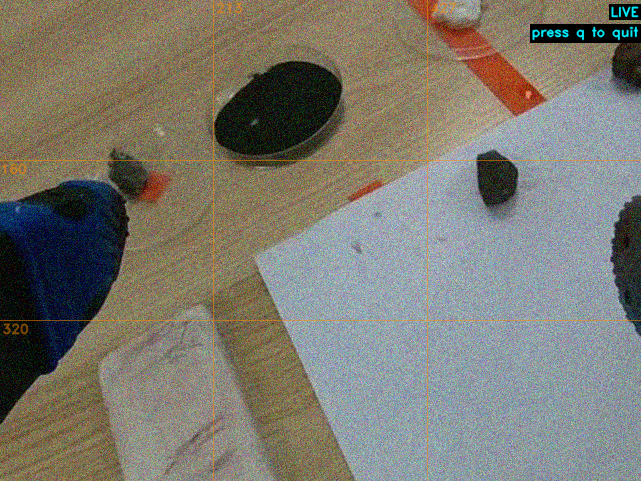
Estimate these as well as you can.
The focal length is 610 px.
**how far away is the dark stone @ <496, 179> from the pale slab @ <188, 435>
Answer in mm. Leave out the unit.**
189

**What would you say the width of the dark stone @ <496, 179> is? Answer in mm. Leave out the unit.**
20

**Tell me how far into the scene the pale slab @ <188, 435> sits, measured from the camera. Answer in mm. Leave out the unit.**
271

